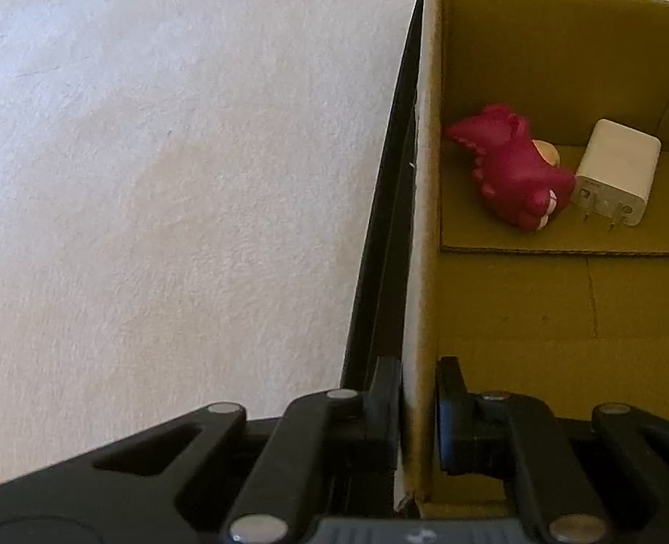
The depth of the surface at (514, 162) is 20.5 cm.
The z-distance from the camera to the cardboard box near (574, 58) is 20.2 cm.
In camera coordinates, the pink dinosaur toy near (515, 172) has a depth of 20.4 cm.
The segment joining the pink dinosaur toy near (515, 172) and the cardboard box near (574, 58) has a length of 5.9 cm.
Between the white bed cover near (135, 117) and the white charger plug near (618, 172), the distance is 27.4 cm.
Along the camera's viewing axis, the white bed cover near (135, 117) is 31.6 cm out.
